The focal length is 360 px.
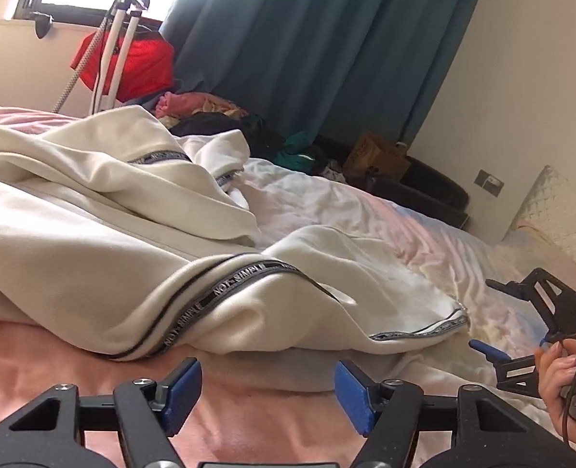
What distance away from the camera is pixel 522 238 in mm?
1196

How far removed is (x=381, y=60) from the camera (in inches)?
70.26

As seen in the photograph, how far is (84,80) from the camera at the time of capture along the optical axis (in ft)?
3.683

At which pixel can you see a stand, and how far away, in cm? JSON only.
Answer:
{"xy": [120, 61], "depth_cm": 109.4}

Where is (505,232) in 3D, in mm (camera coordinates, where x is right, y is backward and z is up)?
(1036, -1486, 39)

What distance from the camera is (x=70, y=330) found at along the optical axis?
19.2cm

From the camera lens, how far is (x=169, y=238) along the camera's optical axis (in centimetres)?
32.5

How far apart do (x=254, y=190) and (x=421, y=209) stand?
3.430 feet

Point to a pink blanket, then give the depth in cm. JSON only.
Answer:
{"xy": [1, 392], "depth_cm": 13.8}

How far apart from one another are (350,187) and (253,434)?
739mm

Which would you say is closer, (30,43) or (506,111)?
(30,43)

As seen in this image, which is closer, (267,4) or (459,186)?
(267,4)

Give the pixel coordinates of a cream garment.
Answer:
(83, 233)

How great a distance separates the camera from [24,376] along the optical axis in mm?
157

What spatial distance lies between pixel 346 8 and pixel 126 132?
1.640 metres

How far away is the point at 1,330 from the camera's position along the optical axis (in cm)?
17.2

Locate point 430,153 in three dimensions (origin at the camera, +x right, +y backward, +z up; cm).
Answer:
(84.7, -200.0, 49.7)

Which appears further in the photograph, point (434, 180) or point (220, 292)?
point (434, 180)

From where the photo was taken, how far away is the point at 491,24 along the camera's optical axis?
5.359ft

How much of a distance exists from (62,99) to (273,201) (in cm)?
92.8
